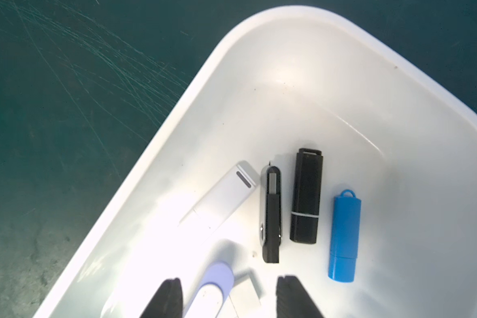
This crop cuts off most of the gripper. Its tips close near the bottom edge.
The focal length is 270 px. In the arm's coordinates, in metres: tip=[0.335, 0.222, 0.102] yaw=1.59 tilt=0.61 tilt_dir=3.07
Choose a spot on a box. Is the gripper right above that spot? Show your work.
Box: pixel (466, 114)
Going straight down, the gripper lands at: (215, 247)
Error right in the image ~ 0.121 m
Error up in the image ~ 0.071 m
Image right, in the arm's axes = (cos(yaw), sin(yaw)) = (cos(1.59), sin(1.59)) = (-0.019, 1.000)
Image up, in the arm's axes = (-sin(yaw), cos(yaw)) = (-1.000, -0.019)
Move = error right * image right + error up * image up = 0.121 * (-0.019, 1.000) + 0.071 * (-1.000, -0.019) = (-0.073, 0.120) m
Target = tip + move = (0.335, 0.222) + (-0.073, 0.120) = (0.262, 0.342) m
Distance to move = sqrt((-0.073)**2 + 0.120**2) = 0.140 m
Lined up (within 0.02 m)? 0.140 >= 0.02, so no
